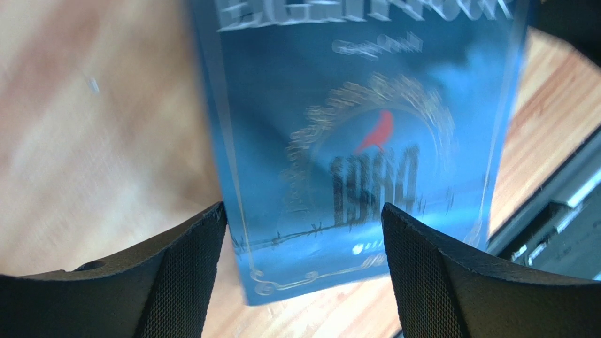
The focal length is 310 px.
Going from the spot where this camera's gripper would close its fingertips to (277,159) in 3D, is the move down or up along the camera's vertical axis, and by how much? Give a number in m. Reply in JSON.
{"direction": "up", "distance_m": 0.024}

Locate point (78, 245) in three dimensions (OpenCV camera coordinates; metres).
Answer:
(-0.104, 0.034, 0.138)

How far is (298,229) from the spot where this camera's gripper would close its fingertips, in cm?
1.0

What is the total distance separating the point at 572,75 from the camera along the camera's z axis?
0.617 ft

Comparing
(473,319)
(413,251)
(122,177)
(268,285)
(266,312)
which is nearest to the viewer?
(473,319)

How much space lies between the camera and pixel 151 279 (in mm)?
77

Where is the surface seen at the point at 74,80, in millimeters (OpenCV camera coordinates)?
(-87, -35, 114)

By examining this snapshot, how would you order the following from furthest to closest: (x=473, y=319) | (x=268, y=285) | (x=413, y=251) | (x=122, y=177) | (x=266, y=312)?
(x=266, y=312) > (x=268, y=285) > (x=122, y=177) > (x=413, y=251) > (x=473, y=319)

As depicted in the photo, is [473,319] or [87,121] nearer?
[473,319]

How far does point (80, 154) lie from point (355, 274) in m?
0.15

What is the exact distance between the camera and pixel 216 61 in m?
0.12

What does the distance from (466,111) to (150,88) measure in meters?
0.15

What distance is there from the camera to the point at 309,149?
136 mm

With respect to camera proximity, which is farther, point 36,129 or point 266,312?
point 266,312

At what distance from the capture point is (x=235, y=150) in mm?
132

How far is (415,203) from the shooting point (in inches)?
6.49

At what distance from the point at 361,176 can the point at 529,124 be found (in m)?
0.13

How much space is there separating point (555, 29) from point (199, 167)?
0.531 ft

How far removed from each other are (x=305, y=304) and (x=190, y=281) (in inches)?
4.45

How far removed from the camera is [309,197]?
0.15 meters

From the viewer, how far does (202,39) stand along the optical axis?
0.12 m

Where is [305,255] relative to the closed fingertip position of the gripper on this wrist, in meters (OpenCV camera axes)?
(0.001, 0.025, 0.010)

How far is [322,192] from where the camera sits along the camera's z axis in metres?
0.15

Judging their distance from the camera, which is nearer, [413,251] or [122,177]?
[413,251]

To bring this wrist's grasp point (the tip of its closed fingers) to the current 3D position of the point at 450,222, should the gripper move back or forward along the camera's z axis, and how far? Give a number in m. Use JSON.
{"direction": "forward", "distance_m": 0.032}

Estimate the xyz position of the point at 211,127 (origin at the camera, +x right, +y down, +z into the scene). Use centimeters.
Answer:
(-4.0, -1.9, 13.2)

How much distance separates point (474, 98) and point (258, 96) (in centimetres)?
10.7
